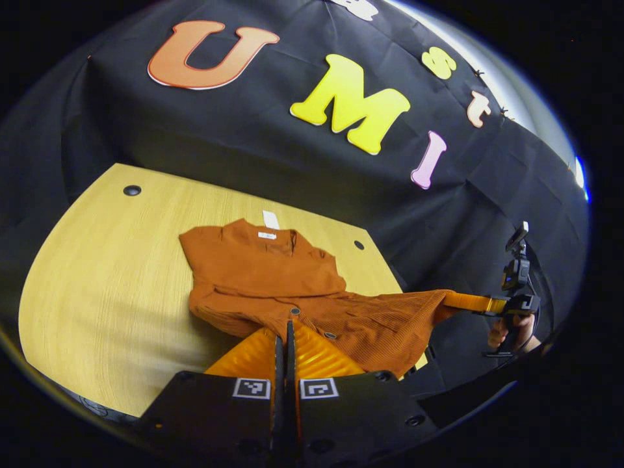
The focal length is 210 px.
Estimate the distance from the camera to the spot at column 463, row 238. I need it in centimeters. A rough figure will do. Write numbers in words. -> ninety-two centimetres
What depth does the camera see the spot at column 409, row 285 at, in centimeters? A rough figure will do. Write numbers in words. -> one hundred eleven centimetres
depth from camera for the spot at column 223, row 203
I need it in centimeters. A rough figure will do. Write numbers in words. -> fifty-six centimetres
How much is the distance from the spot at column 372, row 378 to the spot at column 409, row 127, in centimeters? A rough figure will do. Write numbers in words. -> seventy-eight centimetres
